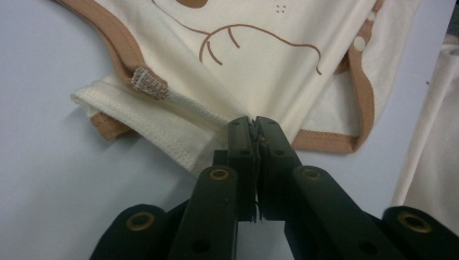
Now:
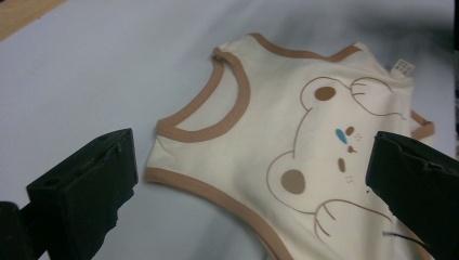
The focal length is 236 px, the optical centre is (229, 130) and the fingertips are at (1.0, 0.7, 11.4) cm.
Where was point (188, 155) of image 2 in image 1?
out of view
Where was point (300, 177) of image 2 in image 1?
out of view
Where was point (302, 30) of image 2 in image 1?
out of view
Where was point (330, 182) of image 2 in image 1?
[250, 6]
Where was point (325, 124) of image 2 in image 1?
out of view
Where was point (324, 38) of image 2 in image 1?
out of view
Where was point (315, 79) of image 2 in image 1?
out of view
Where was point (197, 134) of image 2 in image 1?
out of view
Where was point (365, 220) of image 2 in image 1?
[286, 57]
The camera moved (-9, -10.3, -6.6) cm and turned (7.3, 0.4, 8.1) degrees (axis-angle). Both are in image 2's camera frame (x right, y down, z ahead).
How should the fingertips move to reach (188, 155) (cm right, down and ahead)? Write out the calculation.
Same point in image 1: out of view, so can't triangulate
Estimated depth ≈ 21.4 cm
Right of the camera = (x - centre x) · depth / focal length = (188 - 229) · 21.4 / 236 = -3.7 cm
Down from the camera = (y - centre y) · depth / focal length = (155 - 130) · 21.4 / 236 = 2.3 cm
From the fingertips = (right, down, depth) - fingertips = (-3.7, 2.3, 21.4) - (1.0, 0.7, 11.4) = (-4.7, 1.6, 10.0) cm
If I closed now, would that point be between the fingertips? no
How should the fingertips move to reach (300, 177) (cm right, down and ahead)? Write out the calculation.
Same point in image 1: out of view, so can't triangulate
Estimated depth ≈ 21.0 cm
Right of the camera = (x - centre x) · depth / focal length = (300 - 229) · 21.0 / 236 = 6.3 cm
Down from the camera = (y - centre y) · depth / focal length = (177 - 130) · 21.0 / 236 = 4.2 cm
From the fingertips = (right, down, depth) - fingertips = (6.3, 4.2, 21.0) - (1.0, 0.7, 11.4) = (5.3, 3.5, 9.6) cm
If I closed now, would that point be between the fingertips? no
